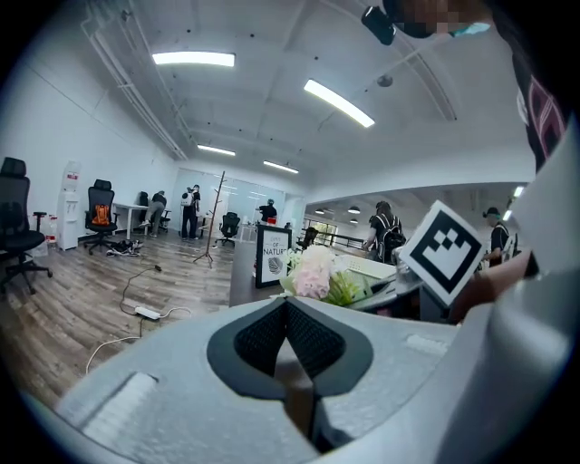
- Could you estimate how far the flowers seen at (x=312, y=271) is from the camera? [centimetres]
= 15
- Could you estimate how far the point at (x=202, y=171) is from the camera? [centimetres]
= 435
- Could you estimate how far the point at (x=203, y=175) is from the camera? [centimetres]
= 437
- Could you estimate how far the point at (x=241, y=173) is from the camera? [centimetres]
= 480
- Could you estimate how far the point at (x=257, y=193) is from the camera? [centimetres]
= 499
